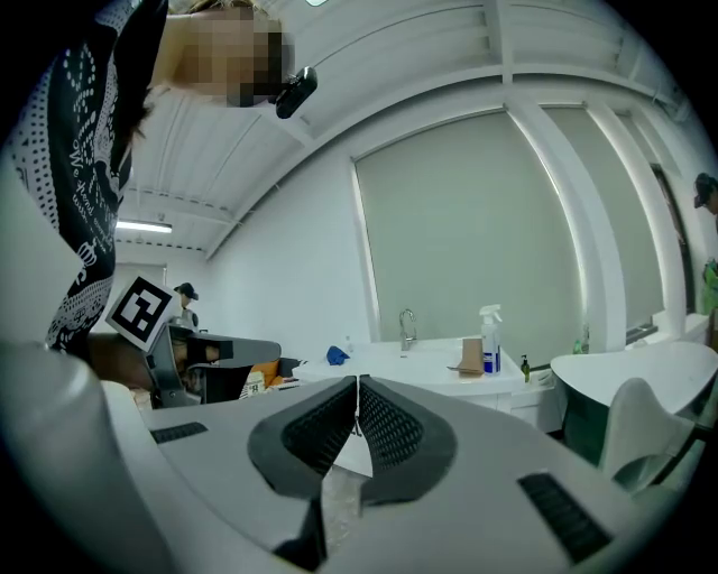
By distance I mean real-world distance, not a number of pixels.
I'm wondering how far point x=369, y=221 is from point x=315, y=265.
=> Estimated: 62 centimetres.
In this picture, how far from the camera is point x=212, y=292?
=> It's about 303 centimetres away.
At what distance from the camera does point x=303, y=257 appear?
=> Its depth is about 156 centimetres.
What is the distance between the camera and point x=465, y=327?
=> Approximately 104 centimetres.
i need the depth for point x=315, y=265
=> It's about 148 centimetres away.
How far does point x=342, y=154 lie from the point of view of this shot?
=> Roughly 139 centimetres.
I'd like to know the distance between point x=303, y=257 and point x=212, y=292.
=> 305 centimetres
